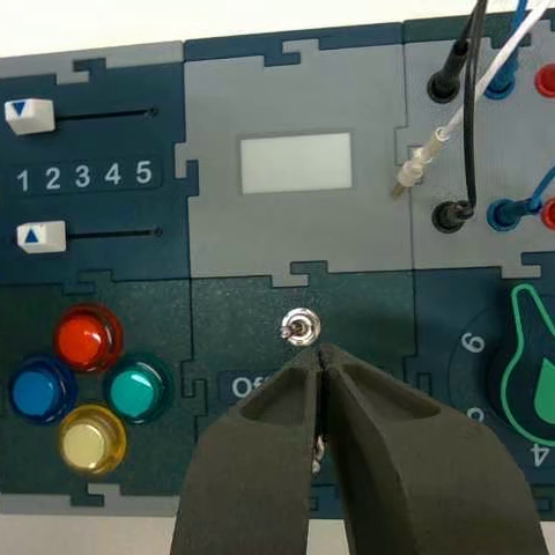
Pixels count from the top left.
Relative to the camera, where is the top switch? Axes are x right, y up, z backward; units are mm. (4, -24, -226)
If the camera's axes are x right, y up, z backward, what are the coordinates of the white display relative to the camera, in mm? (3, 51, -227)
